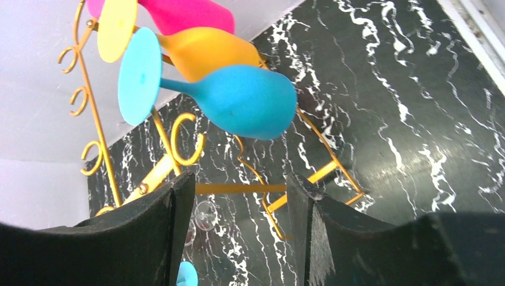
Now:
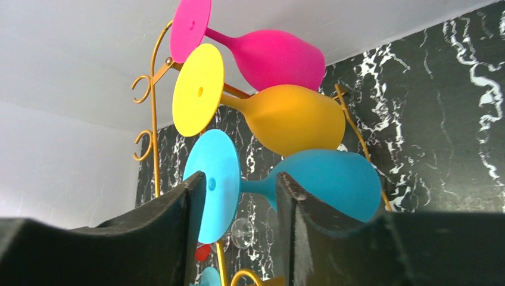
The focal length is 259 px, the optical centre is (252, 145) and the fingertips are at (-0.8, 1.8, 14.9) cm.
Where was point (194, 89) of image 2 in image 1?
[116, 23]
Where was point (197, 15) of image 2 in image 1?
out of view
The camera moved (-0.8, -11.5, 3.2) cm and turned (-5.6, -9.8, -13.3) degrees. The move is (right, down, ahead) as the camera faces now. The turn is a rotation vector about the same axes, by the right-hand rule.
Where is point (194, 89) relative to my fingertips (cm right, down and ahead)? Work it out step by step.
Same point in image 1: (116, 23)
Lens distortion: small
With the camera's turn undone = (116, 23) rotated by (5.6, 9.8, 13.3) degrees = (196, -24)
Disparity in y = -24 − 89 = -113 px
Pixels from centre = -24 − 145 = -169 px
Depth = (focal length × move down − pixels from centre × move ahead) / disparity = (259 × (-11.5) − (-169) × 3.2) / (-113) = (-2978.5 − (-540.8)) / (-113) = -2437.7 / (-113) = 21.6 cm
Right of the camera = (x − centre x) × depth / focal length = (194 − 252) × 21.6 / 259 = -4.8 cm
Down from the camera = (y − centre y) × depth / focal length = (89 − 145) × 21.6 / 259 = -4.7 cm
Offset = (right, down, depth) − fingertips = (-4.8, -4.7, 21.6) − (-0.8, 1.8, 14.9) = (-4.0, -6.5, 6.7) cm
If I closed now, would that point be between the fingertips? no
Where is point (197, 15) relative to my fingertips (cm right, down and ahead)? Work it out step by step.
Same point in image 1: out of view, so can't triangulate
Depth ≈ 23.4 cm
Right of the camera ≈ -5.1 cm
Down from the camera ≈ -11.9 cm
Offset = (right, down, depth) − fingertips = (-5.1, -11.9, 23.4) − (-0.8, 1.8, 14.9) = (-4.3, -13.7, 8.5) cm
If I closed now, would that point be between the fingertips? no
